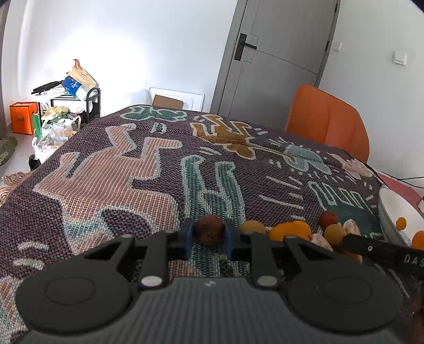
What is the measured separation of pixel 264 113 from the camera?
163.2 cm

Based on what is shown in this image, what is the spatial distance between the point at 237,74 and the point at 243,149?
138.4cm

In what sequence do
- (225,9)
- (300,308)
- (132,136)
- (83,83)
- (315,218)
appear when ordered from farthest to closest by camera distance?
(83,83) > (225,9) > (132,136) > (315,218) > (300,308)

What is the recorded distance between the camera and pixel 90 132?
0.27 meters

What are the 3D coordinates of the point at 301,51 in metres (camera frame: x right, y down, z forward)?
(0.782, -1.080, 1.299)

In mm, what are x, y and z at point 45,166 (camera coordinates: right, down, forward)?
(-205, -13, 183)

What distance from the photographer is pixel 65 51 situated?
116.3cm

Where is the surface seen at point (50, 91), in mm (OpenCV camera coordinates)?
(-1395, -752, 1174)

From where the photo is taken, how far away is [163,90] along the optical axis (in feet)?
4.87

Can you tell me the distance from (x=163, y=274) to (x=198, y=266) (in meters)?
0.08

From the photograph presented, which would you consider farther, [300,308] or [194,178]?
[194,178]

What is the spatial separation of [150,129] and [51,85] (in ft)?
5.69

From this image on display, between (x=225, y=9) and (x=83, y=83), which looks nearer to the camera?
(x=225, y=9)

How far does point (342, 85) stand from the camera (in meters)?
1.14

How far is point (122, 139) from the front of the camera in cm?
27.1

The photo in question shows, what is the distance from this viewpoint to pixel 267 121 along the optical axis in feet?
5.50

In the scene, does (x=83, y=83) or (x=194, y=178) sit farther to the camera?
(x=83, y=83)

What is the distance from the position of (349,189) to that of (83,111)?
5.754 feet

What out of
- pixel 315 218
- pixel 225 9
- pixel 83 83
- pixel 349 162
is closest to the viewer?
pixel 315 218

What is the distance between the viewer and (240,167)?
10.53 inches

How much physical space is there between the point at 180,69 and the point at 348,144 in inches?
51.95

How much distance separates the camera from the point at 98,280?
53mm

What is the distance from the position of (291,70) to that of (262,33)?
406 millimetres
